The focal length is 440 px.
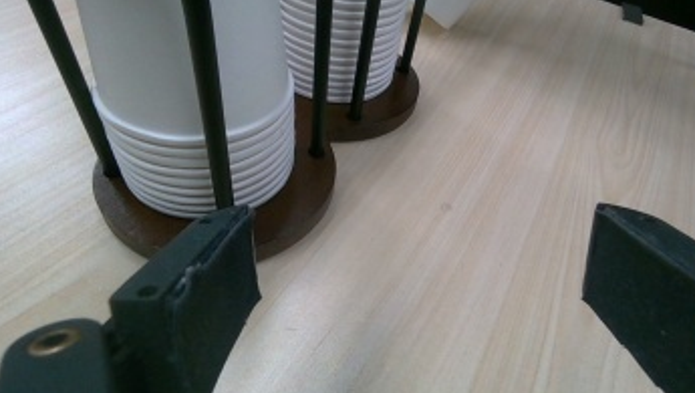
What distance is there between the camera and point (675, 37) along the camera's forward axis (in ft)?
1.380

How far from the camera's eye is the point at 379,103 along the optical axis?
0.837 feet

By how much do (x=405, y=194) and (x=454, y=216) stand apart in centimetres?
2.7

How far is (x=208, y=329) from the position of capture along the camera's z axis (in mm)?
77

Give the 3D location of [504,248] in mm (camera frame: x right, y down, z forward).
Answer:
(76, 25, 206)

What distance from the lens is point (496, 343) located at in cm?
17.1

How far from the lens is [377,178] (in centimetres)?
23.0

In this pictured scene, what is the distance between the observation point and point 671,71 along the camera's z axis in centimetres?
36.5

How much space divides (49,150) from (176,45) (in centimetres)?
12.8

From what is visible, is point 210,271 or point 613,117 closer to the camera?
point 210,271

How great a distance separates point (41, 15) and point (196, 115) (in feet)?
0.175

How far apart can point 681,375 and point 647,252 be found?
0.065ft

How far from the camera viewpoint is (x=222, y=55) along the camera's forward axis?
0.456 feet

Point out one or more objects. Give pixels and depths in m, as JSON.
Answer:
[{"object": "holder", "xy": [283, 202], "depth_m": 0.196}]

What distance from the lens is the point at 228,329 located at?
0.086 m

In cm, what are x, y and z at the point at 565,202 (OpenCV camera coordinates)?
(12.1, 0.3, 23.3)

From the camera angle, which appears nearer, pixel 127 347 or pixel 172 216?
pixel 127 347

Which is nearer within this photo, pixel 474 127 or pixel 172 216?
pixel 172 216
